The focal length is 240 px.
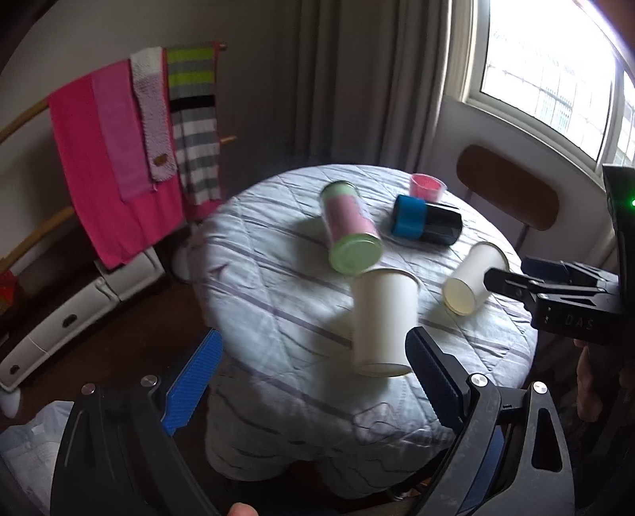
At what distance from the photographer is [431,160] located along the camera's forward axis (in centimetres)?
87.6

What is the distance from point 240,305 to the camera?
25.8 centimetres

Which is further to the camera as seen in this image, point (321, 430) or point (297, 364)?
point (297, 364)

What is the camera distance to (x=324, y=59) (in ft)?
2.76

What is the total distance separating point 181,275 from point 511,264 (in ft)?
4.27

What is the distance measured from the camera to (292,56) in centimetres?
94.4

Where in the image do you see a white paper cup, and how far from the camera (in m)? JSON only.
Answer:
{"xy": [383, 322], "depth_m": 0.191}

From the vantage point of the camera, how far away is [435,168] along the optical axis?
34.74 inches

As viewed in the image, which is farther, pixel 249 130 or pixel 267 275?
pixel 249 130

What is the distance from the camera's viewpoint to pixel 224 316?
0.812ft

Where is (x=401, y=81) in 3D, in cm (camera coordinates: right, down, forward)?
(33.3, -67.1, 68.2)

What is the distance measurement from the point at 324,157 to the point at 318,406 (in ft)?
4.03

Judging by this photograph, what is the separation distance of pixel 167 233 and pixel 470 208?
1.10 m

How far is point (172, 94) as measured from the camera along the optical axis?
64.2 centimetres

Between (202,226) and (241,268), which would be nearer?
(241,268)

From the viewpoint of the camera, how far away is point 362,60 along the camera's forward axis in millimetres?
762

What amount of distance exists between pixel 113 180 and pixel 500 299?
3.705ft

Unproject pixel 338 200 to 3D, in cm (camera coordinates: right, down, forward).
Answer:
(3.5, -8.0, 31.4)
